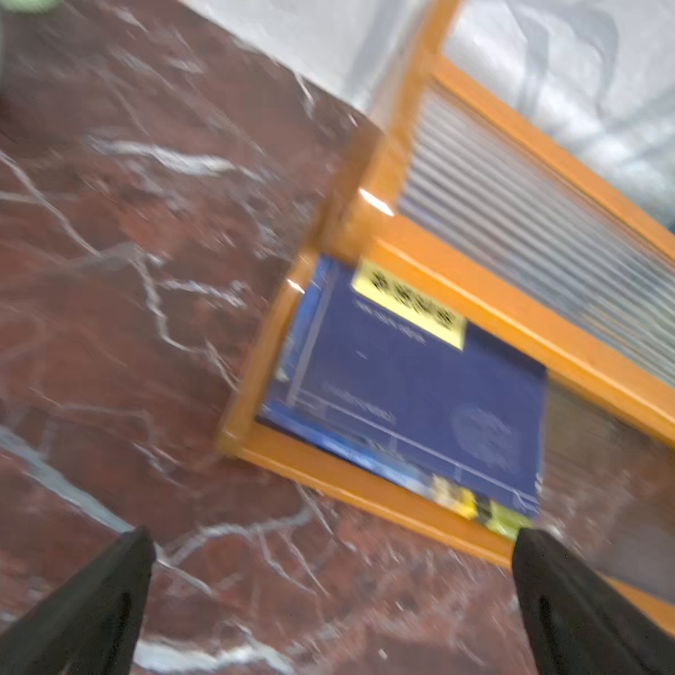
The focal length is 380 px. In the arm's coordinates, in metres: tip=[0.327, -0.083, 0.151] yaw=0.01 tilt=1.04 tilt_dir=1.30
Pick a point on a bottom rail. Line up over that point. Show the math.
Bottom rail: pixel (378, 485)
Going straight down, the gripper lands at: (223, 555)
Gap right in the image ≈ 0.087 m
Gap up in the image ≈ 0.036 m
Image right, in the arm's axes = (cos(yaw), sin(yaw)) = (cos(0.01), sin(0.01)) = (1.000, 0.010)
Image up, in the arm's axes = (-sin(yaw), cos(yaw)) = (-0.010, 1.000)
Move = gap right × image right + gap up × image up = 0.087 × (1.000, 0.010) + 0.036 × (-0.010, 1.000) = (0.087, 0.037) m
Target = tip + move = (0.327, -0.083) + (0.087, 0.037) = (0.414, -0.046) m
Length of the move = √(0.087² + 0.037²) = 0.095 m
Already lined up (within 0.02 m)? 0.095 ≥ 0.02, so no
